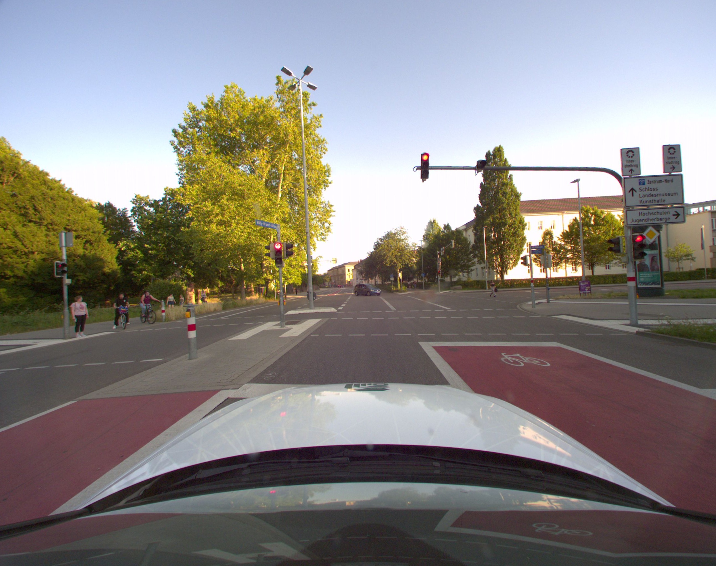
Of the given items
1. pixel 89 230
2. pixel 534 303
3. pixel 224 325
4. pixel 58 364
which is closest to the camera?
pixel 58 364

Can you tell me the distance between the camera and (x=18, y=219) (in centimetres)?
2631

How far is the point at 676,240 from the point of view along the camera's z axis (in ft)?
164

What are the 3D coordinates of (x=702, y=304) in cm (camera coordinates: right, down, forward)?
(1537, 102, 1211)

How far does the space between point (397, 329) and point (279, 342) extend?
379cm

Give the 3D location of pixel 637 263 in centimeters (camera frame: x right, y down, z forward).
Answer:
(1752, -114, 1710)

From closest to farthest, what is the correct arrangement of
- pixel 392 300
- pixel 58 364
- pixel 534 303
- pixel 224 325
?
1. pixel 58 364
2. pixel 224 325
3. pixel 534 303
4. pixel 392 300

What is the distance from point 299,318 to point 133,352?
635 centimetres

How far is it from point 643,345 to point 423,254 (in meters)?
42.2

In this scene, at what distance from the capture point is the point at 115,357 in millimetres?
6837

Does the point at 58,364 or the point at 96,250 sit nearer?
the point at 58,364

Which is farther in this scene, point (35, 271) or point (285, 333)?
point (35, 271)

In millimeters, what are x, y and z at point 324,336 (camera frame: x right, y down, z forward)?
(-1136, 1585, 7815)

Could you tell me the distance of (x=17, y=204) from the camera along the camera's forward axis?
2664cm

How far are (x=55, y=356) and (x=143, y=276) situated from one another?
38.5 meters

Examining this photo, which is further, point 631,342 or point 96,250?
point 96,250

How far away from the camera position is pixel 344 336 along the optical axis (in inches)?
313

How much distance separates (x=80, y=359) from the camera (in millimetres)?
6848

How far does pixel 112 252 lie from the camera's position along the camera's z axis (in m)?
30.3

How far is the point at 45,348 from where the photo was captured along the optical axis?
9.33 meters

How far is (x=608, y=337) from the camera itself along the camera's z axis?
730 centimetres

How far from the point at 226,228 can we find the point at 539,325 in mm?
24852

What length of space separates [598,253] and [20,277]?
217ft
